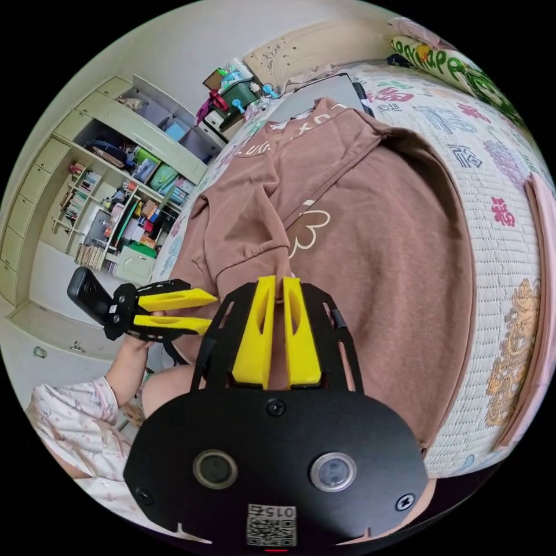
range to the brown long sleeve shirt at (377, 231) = 9.2 inches.
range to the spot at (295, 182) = 14.9 inches.
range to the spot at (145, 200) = 106.0 inches.
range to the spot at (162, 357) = 35.2 inches.
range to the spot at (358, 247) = 9.8 inches.
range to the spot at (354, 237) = 10.1 inches.
